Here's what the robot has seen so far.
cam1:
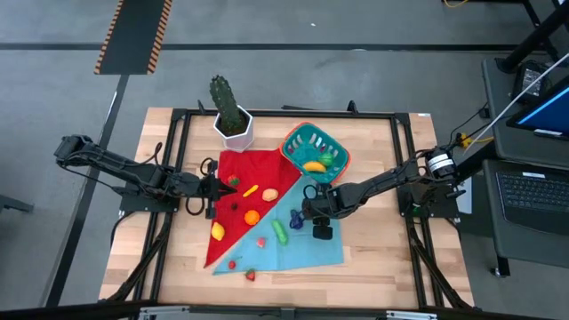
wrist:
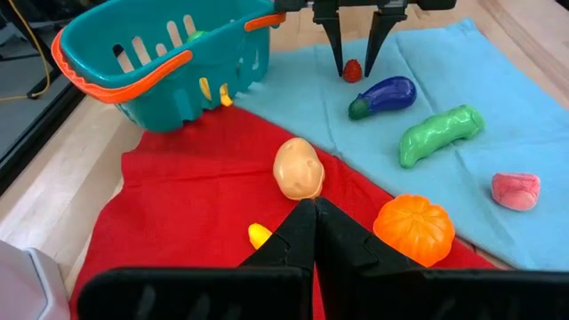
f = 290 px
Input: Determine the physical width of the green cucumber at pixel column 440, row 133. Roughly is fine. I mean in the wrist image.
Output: 1 in.
